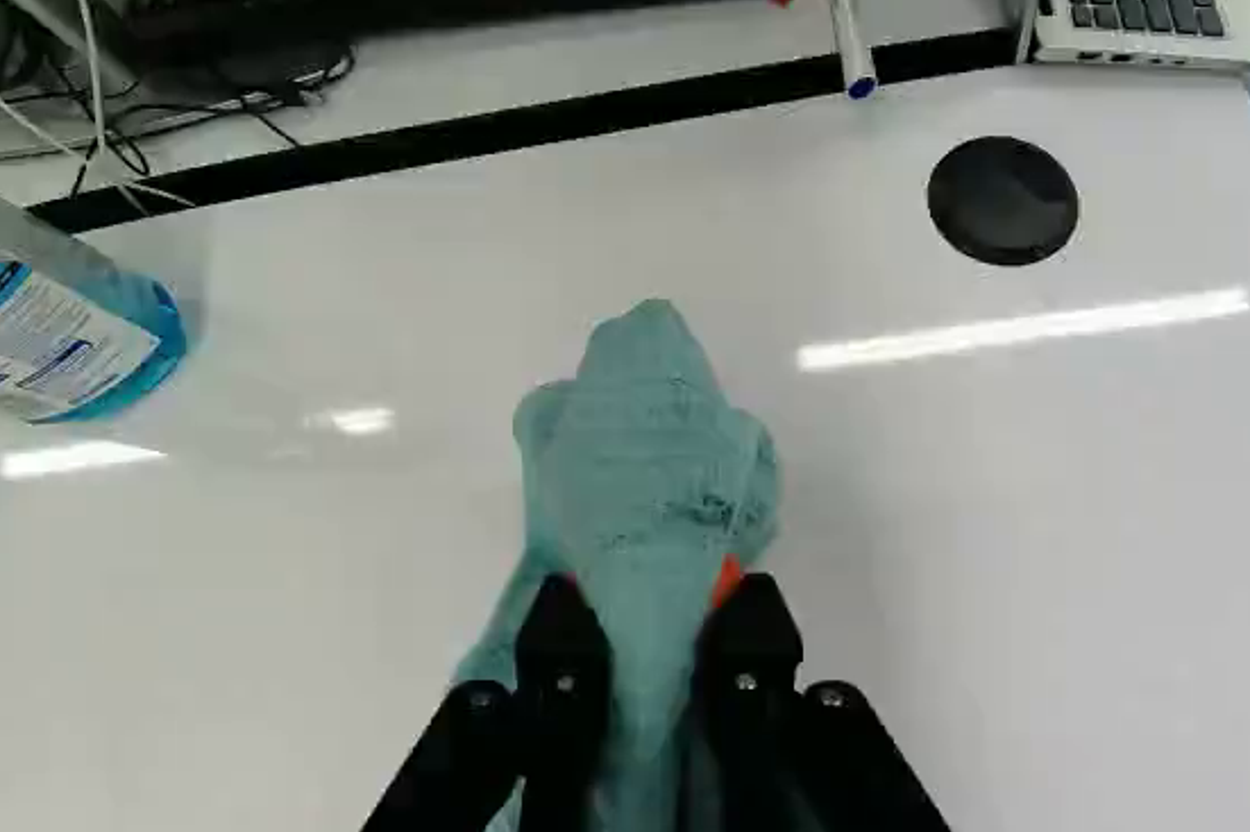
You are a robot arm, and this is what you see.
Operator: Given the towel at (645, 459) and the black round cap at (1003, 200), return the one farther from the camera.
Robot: the black round cap
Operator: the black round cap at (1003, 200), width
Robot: 9.2 centimeters
